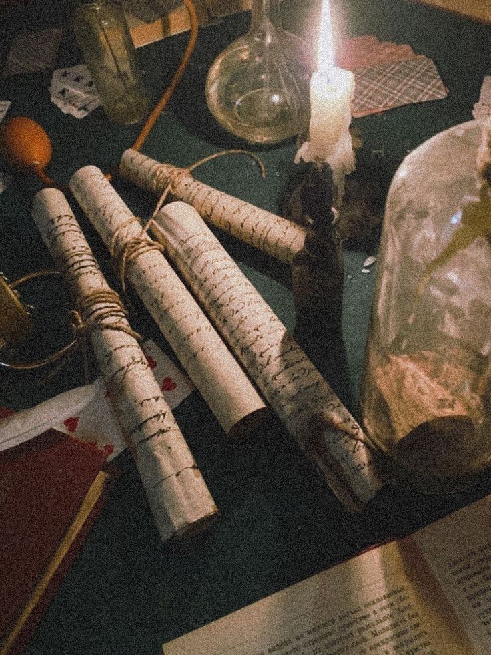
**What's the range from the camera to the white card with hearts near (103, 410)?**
approx. 41.4 centimeters

